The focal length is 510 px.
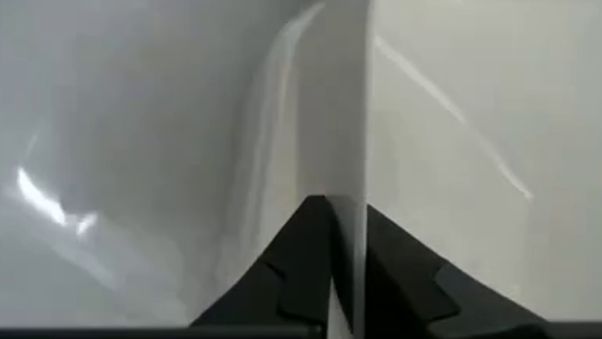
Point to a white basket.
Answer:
(581, 157)

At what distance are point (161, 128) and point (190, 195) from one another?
4.1cm

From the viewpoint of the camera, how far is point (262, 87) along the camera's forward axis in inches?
11.57

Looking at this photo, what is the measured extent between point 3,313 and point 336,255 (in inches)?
9.38

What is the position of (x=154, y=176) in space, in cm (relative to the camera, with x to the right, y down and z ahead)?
(-8.1, 0.4, 28.2)

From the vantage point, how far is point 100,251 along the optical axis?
0.902 feet

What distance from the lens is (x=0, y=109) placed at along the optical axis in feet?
0.85

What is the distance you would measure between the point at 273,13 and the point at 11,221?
0.597 ft

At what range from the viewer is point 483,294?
0.07 m

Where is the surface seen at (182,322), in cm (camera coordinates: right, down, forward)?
(-6.6, 8.5, 28.9)

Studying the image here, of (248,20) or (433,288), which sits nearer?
(433,288)

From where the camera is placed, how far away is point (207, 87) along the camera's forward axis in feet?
0.94

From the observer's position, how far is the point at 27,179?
0.865 ft

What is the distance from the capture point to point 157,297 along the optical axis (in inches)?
11.20

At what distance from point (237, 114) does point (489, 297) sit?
0.24 m

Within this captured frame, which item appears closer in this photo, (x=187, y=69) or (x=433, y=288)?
(x=433, y=288)

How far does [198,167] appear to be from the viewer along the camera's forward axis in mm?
288
